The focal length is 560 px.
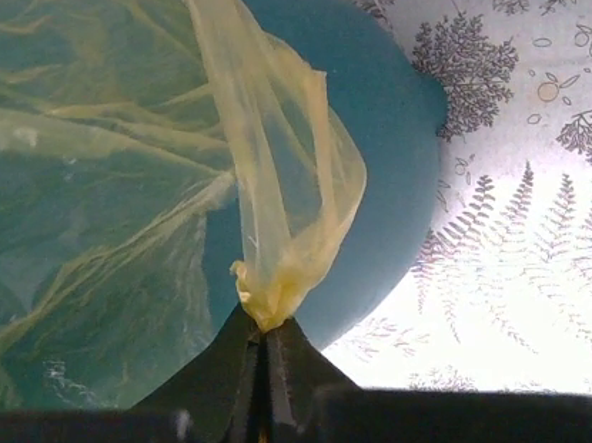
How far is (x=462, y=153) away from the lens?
0.301 meters

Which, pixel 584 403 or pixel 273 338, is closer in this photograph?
pixel 584 403

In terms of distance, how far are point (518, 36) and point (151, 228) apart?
0.721 feet

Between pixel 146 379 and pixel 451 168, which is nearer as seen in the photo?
pixel 146 379

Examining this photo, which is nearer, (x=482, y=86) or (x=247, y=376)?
(x=247, y=376)

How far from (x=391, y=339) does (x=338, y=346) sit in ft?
0.143

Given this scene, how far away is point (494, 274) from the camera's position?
0.304m

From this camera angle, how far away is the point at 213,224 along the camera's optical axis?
0.137m

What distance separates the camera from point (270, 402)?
0.078 m

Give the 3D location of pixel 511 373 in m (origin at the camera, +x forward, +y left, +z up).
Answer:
(0.310, -0.119, -0.085)

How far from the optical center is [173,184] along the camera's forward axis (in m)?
0.132

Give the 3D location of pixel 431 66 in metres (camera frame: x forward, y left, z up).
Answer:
(0.302, -0.072, 0.082)

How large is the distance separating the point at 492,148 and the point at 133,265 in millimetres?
220

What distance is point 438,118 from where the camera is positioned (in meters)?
0.293

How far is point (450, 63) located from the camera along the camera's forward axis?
0.295 meters

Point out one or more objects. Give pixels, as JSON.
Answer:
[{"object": "trash bag", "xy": [287, 175]}]

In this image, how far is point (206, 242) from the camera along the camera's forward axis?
0.136 metres
